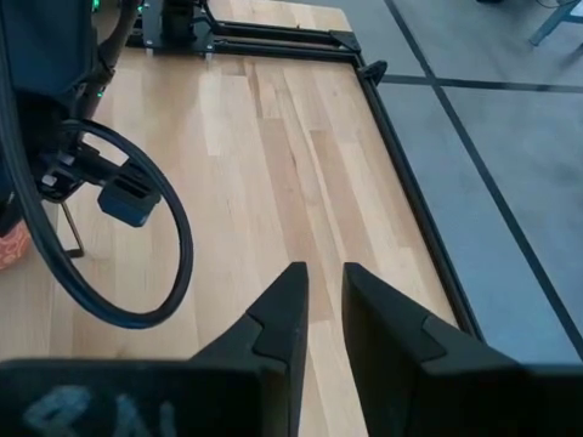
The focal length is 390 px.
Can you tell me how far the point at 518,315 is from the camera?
1.706 meters

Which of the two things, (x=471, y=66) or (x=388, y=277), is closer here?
(x=388, y=277)

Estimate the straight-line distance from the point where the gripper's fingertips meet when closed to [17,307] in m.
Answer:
0.319

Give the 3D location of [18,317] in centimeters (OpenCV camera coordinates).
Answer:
(-22.4, 8.1, 31.4)

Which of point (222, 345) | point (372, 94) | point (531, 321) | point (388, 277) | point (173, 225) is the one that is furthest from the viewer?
point (531, 321)

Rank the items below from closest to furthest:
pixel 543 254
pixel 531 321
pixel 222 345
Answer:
pixel 222 345
pixel 531 321
pixel 543 254

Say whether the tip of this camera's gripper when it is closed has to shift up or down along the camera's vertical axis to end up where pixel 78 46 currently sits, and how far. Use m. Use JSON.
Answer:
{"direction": "up", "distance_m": 0.089}

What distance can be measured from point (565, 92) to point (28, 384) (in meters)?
3.514

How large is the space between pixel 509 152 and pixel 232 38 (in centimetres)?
202.8

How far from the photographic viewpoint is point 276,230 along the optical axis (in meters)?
0.593

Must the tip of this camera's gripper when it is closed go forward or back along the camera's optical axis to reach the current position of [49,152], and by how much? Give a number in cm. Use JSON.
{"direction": "forward", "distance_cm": 10.0}

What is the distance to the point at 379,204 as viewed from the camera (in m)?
0.672

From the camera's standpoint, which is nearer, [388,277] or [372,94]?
[388,277]

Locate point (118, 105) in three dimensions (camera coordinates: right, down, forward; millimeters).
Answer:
(-282, -185, 627)

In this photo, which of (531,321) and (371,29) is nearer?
(531,321)

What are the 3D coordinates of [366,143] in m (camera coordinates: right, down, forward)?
(0.139, -0.140, 0.736)

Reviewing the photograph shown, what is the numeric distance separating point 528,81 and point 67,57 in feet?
10.598

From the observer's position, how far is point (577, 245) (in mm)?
2027

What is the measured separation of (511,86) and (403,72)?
0.841 m

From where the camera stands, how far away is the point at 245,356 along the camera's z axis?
59 mm

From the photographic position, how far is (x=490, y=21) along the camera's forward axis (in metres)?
3.034

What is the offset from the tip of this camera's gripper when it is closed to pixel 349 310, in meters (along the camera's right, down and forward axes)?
(0.006, 0.004, -0.015)

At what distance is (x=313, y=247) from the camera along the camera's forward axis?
1.959 ft

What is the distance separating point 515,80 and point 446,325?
3173 mm

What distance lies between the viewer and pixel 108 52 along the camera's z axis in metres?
0.225

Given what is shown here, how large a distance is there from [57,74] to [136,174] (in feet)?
0.315

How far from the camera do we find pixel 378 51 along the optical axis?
2403 mm
